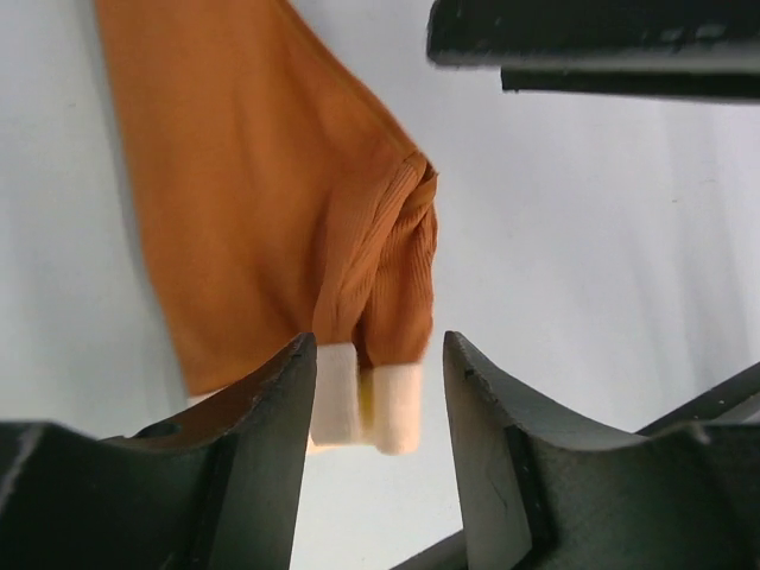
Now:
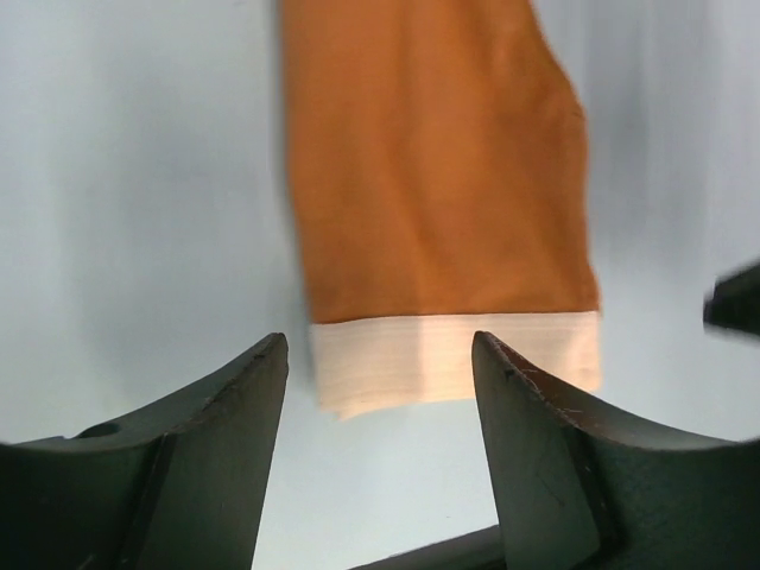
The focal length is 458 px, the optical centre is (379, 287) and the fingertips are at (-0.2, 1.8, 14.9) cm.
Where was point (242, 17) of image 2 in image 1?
[81, 116]
